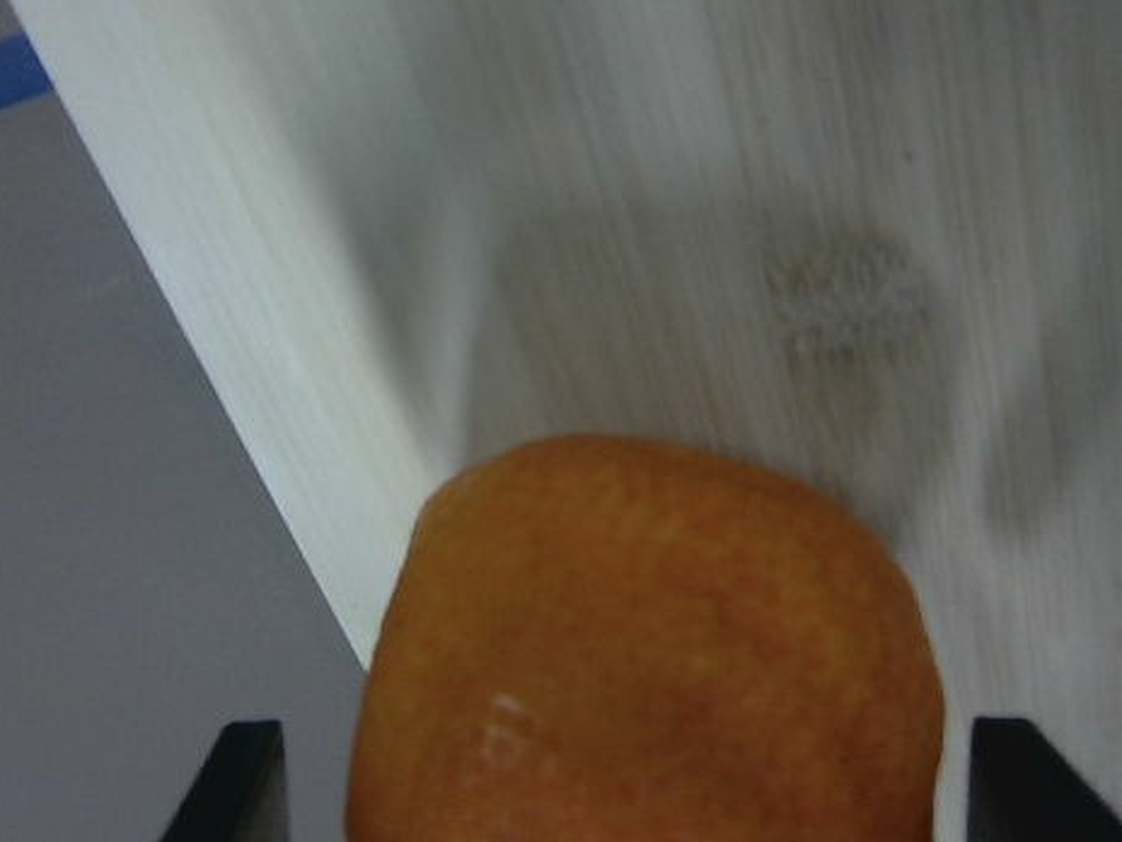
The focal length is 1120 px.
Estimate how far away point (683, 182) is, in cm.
14.6
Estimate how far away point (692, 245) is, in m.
0.15
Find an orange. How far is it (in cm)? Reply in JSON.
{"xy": [644, 714], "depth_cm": 11.5}
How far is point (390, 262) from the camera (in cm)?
16.4
